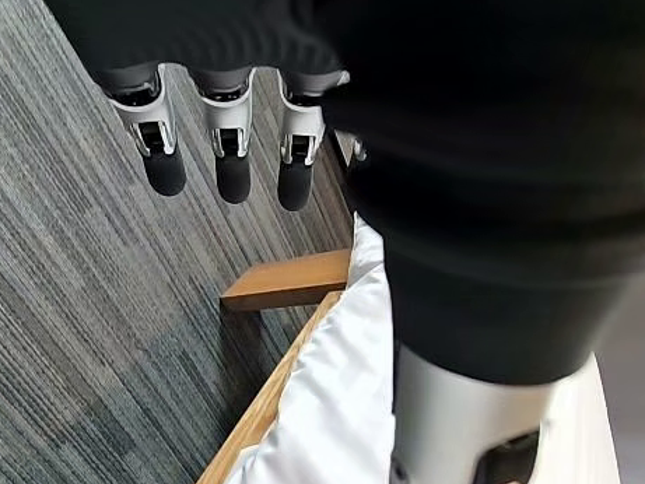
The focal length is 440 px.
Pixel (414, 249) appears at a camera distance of 2.3 in.
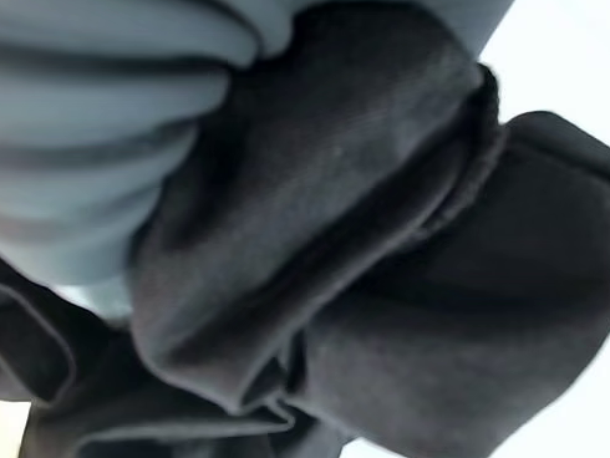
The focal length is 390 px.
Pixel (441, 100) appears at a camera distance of 2.6 in.
